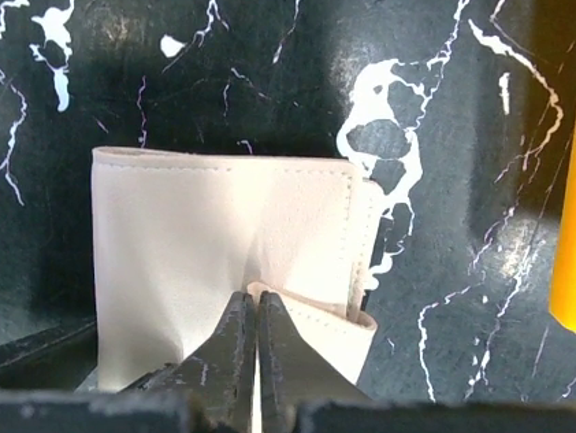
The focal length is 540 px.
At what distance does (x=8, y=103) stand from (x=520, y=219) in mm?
151

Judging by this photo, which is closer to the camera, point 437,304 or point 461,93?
point 461,93

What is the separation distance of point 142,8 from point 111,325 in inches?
3.53

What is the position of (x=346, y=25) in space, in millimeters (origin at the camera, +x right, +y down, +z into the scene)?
(15, -50, 143)

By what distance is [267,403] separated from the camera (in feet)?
0.254

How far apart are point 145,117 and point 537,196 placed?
0.115m

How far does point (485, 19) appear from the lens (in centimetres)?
14.3

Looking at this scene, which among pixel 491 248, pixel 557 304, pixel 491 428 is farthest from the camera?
pixel 491 248

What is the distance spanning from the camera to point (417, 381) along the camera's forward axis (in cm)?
17.9

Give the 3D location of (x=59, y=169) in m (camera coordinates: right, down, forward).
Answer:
(-0.067, -0.014, 0.153)

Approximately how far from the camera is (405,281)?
6.58 inches

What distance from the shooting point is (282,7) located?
14.1 cm

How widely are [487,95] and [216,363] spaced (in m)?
0.105

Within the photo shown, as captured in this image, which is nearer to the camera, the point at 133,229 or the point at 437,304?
the point at 133,229

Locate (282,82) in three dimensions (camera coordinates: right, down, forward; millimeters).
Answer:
(-2, -36, 147)

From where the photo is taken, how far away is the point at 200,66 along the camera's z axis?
145 mm

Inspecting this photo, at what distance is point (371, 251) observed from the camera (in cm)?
15.8

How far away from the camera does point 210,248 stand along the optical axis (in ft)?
0.490

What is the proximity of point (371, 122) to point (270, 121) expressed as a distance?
0.028 m

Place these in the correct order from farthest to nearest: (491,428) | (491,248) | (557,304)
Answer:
1. (491,248)
2. (557,304)
3. (491,428)

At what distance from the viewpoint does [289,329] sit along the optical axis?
0.372ft

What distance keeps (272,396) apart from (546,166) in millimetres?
116
